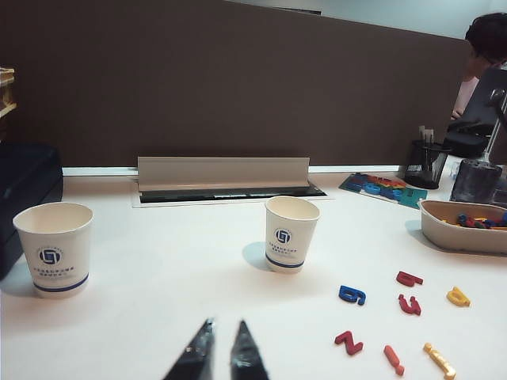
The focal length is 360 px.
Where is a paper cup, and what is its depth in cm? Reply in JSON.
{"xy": [55, 265], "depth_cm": 36.6}
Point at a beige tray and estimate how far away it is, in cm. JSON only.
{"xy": [449, 237], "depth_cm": 57.3}
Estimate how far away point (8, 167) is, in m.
0.470
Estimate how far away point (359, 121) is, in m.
0.857
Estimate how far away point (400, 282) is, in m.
0.486
